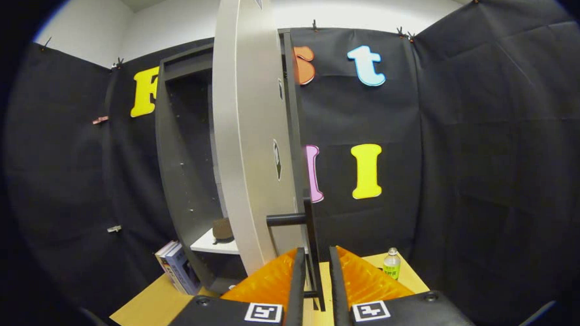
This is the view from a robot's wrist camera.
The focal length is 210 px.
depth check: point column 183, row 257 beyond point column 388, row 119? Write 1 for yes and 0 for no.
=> 0
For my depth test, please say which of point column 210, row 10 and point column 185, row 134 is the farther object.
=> point column 210, row 10
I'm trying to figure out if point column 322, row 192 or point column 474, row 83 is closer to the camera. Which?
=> point column 474, row 83
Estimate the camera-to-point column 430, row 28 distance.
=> 72.5 centimetres
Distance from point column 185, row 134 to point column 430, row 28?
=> 128.4 centimetres
